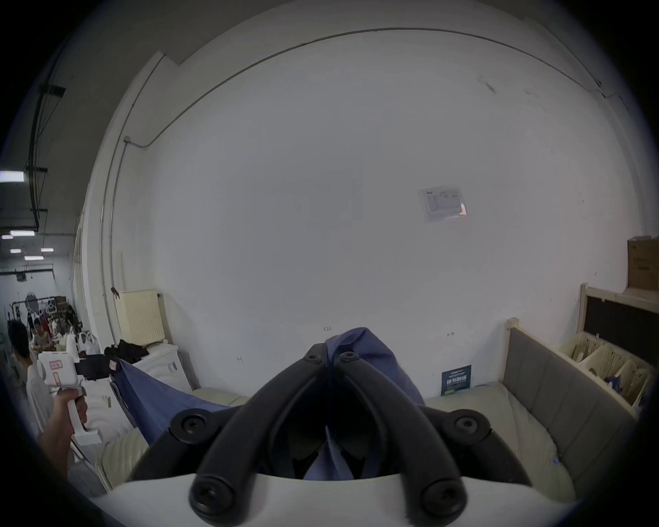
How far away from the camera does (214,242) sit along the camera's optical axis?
1.117m

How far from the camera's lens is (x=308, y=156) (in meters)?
0.955

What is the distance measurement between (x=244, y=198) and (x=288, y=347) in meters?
0.900

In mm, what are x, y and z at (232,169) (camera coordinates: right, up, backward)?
(-636, 616, -1076)

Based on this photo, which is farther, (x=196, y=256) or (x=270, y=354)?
(x=196, y=256)

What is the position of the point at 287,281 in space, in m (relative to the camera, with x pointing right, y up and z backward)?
(-0.219, -0.091, -0.995)

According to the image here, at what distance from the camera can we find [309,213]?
3.150 feet

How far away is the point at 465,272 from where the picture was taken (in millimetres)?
786

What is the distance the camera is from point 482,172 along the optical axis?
735mm

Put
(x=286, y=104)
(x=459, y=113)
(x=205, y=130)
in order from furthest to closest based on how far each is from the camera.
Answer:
(x=205, y=130) > (x=286, y=104) > (x=459, y=113)

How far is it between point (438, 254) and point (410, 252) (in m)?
0.141

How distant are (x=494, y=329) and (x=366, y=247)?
0.814 metres

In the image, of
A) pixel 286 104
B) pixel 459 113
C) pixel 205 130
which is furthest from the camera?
pixel 205 130

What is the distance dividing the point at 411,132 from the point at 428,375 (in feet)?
4.193

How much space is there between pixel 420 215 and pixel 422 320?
0.498 metres

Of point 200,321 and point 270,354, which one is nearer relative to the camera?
point 270,354

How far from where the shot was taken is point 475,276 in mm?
772

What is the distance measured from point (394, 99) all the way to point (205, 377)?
2.371 metres

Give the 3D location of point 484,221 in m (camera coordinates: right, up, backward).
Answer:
(0.765, 0.207, -0.750)

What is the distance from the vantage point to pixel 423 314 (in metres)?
0.840

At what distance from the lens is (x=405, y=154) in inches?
33.02

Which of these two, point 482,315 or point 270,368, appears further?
point 270,368

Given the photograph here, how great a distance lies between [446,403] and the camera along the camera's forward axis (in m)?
0.691
